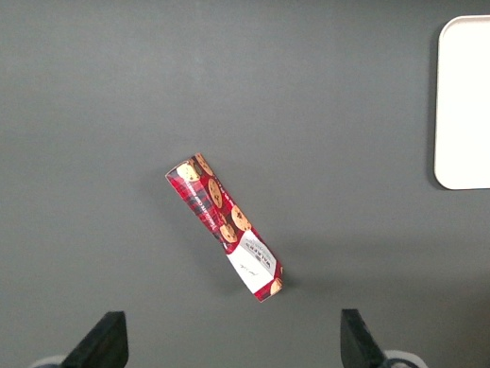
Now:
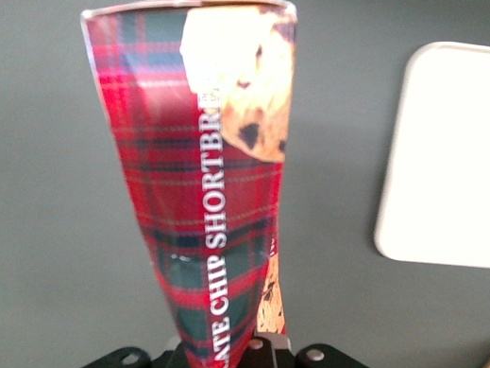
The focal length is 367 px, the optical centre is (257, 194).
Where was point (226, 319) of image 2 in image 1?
moved
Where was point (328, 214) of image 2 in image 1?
[393, 158]
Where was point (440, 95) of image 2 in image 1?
[466, 54]
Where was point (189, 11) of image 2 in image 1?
moved
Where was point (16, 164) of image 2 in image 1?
[156, 145]
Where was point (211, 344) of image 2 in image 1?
moved
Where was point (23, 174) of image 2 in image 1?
[161, 152]
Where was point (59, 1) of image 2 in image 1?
[187, 24]
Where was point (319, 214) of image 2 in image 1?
[386, 158]
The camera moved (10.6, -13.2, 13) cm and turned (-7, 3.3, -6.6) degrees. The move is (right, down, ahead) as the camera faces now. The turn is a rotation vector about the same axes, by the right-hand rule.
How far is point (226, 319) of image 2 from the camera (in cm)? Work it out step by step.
Same point in image 1: it moved, so can't triangulate
Depth ≈ 9.7 cm
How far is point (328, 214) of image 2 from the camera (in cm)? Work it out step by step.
Same point in image 1: (393, 158)
Lens distortion: small
Without the rotation = (393, 158) rotated by (7, -3.3, 6.6) degrees = (377, 128)
Disparity in y = 128 - 214 = -86 px
Pixels from centre = 128 - 194 = -66 px
Depth = (focal length · move down - pixels from centre · move ahead) / disparity = (367 · (-13.2) - (-66) · 13) / (-86) = (-4844.4 - (-858)) / (-86) = -3986.4 / (-86) = 46.4 cm
